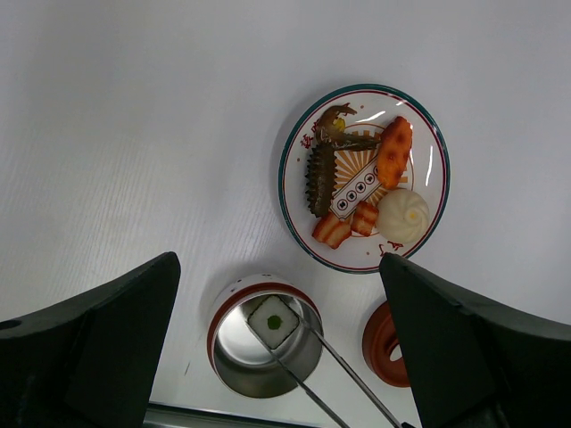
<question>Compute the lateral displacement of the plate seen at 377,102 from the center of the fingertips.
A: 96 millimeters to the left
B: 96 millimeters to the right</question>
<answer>B: 96 millimeters to the right</answer>
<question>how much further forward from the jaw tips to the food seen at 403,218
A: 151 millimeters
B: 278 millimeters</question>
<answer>A: 151 millimeters</answer>
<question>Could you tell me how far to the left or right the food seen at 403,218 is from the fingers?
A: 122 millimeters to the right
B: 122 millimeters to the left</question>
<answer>A: 122 millimeters to the right</answer>
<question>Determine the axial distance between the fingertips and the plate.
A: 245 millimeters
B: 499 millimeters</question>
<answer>A: 245 millimeters</answer>
